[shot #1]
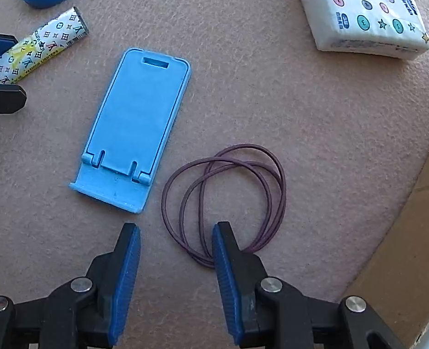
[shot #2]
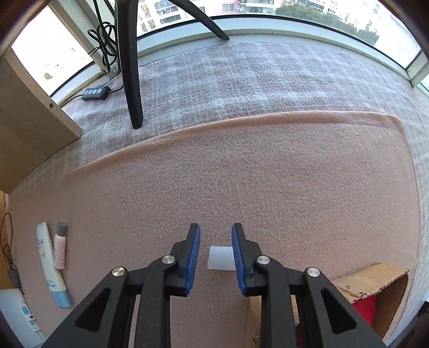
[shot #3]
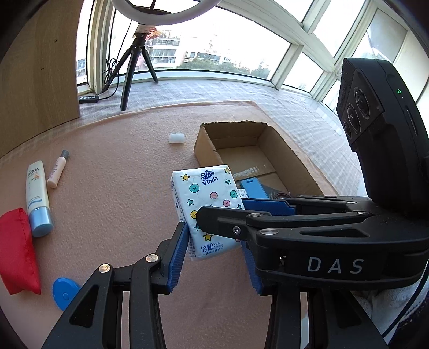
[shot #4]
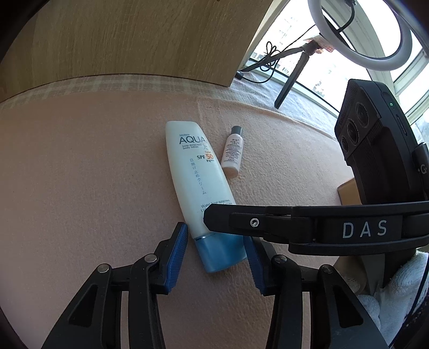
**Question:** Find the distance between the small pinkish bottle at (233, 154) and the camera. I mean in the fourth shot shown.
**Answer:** The distance between the lens and the small pinkish bottle at (233, 154) is 16.9 centimeters.

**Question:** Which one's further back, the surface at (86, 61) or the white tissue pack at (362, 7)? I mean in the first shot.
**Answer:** Looking at the surface at (86, 61) and the white tissue pack at (362, 7), the one further back is the surface at (86, 61).

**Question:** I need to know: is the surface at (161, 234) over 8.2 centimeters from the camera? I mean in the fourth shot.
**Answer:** yes

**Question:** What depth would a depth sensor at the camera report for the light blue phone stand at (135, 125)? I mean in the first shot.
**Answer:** Looking through the camera, the light blue phone stand at (135, 125) is about 12.8 centimeters away.

